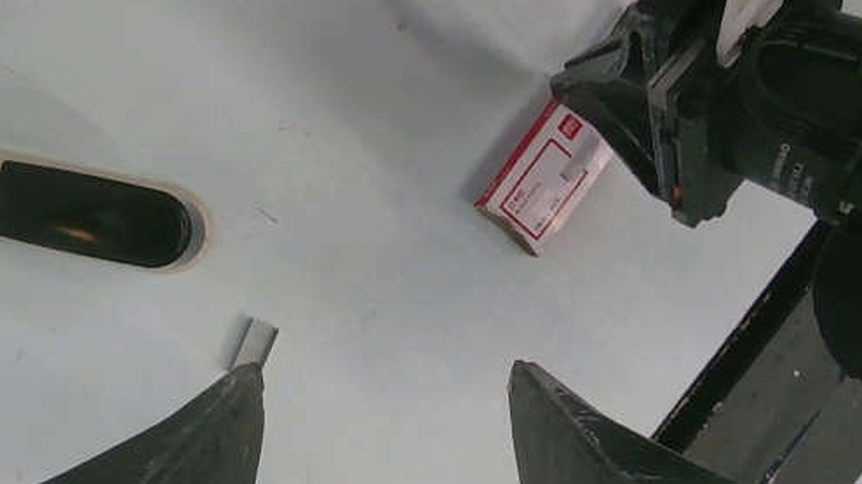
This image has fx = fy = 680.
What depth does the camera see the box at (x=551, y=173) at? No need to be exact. About 321 mm
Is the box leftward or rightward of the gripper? Right
